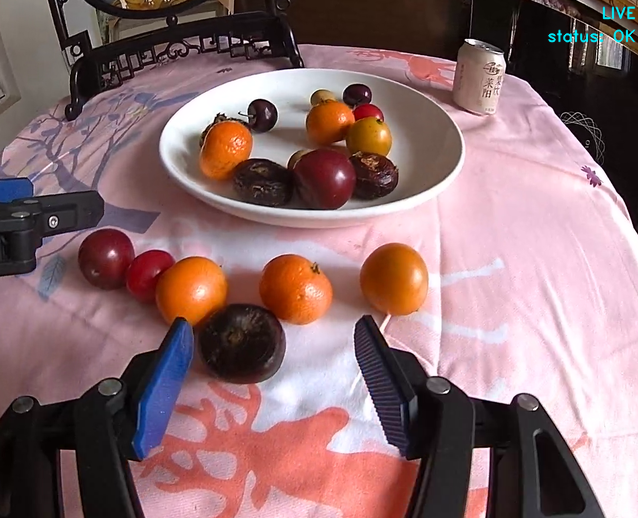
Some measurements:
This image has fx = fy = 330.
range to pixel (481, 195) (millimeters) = 241
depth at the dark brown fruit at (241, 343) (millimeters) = 143
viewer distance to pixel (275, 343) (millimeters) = 145
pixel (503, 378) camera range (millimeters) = 147
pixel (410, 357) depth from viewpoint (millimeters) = 93
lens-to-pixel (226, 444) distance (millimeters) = 129
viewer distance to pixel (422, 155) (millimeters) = 260
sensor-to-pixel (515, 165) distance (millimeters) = 267
